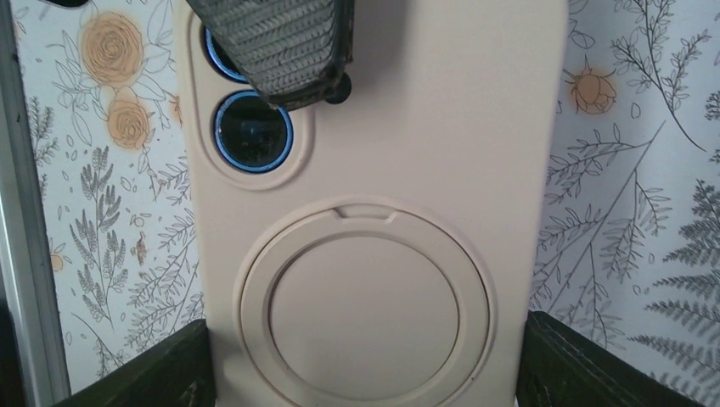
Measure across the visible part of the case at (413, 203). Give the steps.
Actual span ≈ 7.3 cm
Edge pixels: (194, 203), (541, 203)
Span in pixels = 541 - 194 = 347 px
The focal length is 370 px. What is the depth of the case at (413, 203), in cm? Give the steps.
Distance from the camera = focal length * actual span / span in pixels = 370 * 7.3 / 347 = 7.8 cm
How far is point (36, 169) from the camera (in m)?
0.222
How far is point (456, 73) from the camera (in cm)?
7.0
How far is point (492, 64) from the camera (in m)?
0.069
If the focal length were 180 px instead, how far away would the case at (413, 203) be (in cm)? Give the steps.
Distance from the camera = focal length * actual span / span in pixels = 180 * 7.3 / 347 = 3.8 cm
